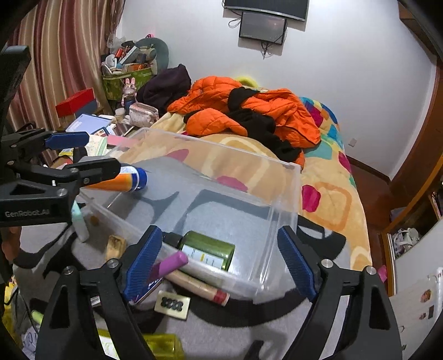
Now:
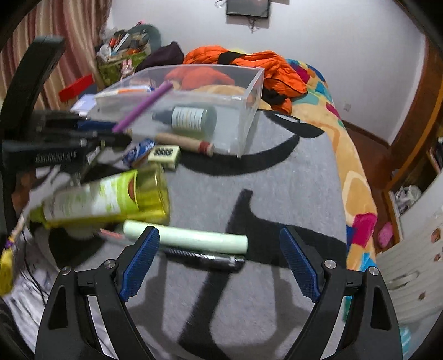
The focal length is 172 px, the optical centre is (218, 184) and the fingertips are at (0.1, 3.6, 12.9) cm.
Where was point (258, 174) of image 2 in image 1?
[271, 324]
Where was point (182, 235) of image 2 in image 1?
out of view
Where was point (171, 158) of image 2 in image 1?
[182, 313]
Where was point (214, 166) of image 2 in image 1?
[227, 315]
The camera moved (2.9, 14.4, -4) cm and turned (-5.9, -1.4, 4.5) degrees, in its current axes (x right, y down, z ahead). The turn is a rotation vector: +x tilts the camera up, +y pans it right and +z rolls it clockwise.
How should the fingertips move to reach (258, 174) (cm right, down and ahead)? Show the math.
Match in image 1: (271, 324)
Lens distortion: too large to triangulate
Estimated depth ≈ 18.7 cm
Right of the camera ≈ 4.5 cm
Down from the camera ≈ -1.1 cm
Offset = (right, down, depth) - fingertips = (4.5, -1.1, 18.7) - (0.1, 3.6, 12.9) = (4.4, -4.7, 5.8) cm
Between the fingers? no
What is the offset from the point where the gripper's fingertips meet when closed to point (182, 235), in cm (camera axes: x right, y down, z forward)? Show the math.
Match in image 1: out of view, so can't triangulate
Estimated depth ≈ 13.0 cm
Right of the camera ≈ -2.9 cm
Down from the camera ≈ 4.1 cm
Offset = (right, down, depth) - fingertips = (-2.9, 4.1, 13.0) - (0.1, 3.6, 12.9) = (-3.0, 0.5, 0.1) cm
Between the fingers? maybe
